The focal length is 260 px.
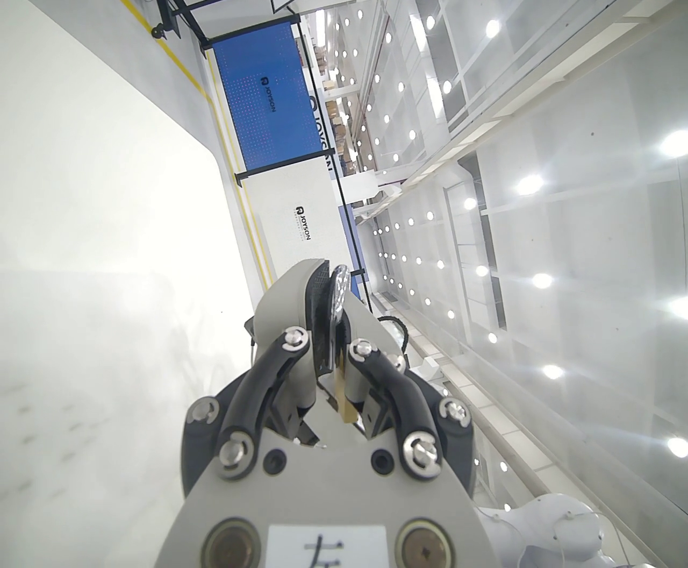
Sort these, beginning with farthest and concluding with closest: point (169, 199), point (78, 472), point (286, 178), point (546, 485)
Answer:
point (546, 485) → point (286, 178) → point (169, 199) → point (78, 472)

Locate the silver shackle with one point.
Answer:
(338, 291)

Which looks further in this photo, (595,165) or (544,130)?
(544,130)

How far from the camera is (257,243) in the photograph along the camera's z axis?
9.883 ft

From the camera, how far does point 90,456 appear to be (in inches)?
6.58

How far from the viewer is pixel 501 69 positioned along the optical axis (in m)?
5.749

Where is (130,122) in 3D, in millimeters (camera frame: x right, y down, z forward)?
(-237, -188, 282)

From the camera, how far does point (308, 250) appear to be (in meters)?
3.034

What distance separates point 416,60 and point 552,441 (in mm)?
13038

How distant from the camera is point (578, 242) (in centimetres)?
590.0

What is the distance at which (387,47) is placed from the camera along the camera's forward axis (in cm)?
898.5

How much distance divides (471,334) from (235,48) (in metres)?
11.749

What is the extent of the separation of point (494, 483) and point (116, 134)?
12264 mm

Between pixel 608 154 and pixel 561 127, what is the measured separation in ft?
3.853

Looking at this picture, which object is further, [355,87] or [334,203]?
[355,87]

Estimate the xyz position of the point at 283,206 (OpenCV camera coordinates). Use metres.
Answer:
(-0.575, -0.881, 2.919)

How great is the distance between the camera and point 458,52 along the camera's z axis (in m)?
6.730

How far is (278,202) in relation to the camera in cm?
290.8
